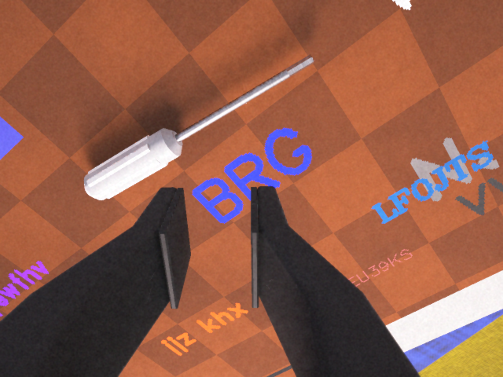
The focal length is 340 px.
- how much do i slide the jaws over and up or down so they're lined up on point (x=278, y=54)
Give it in cm.
- Shift 2.0 cm to the right and 4.2 cm up.
- In the photo, does the screwdriver appear to the left of the hand? Yes or no?
- yes
- vertical offset, wrist-cam image, gripper line to the screwdriver
Give it in cm.
- Offset is 1.0 cm up.
- How far must I push the gripper forward so the fingertips line up with the screwdriver? Give it in cm.
- Around 4.0 cm to go.
- From where this photo was taken, how far away is point (x=278, y=54)? Give it in cm.
- Its depth is about 13.0 cm.
